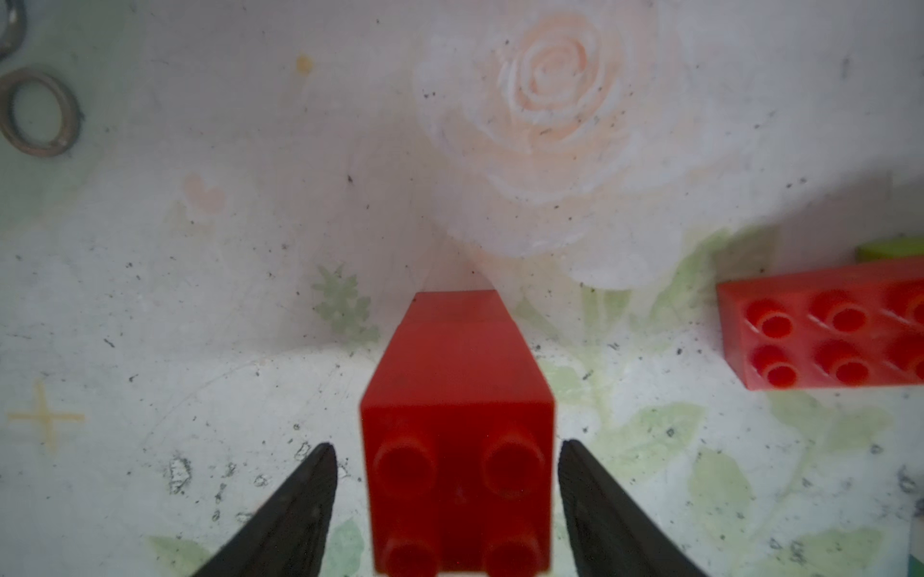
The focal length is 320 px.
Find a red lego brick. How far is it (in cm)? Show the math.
Location: (457, 407)
Endpoints: (363, 433), (553, 433)
Apparent size = 553 - 363 = 190 px
Physical size ≈ 3.0 cm
Depth = focal length × physical size / apparent size = 320 × 3.0 / 190 = 5.1 cm
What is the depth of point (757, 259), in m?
0.123
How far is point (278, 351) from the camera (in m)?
0.133
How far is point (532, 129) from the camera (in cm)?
11.7
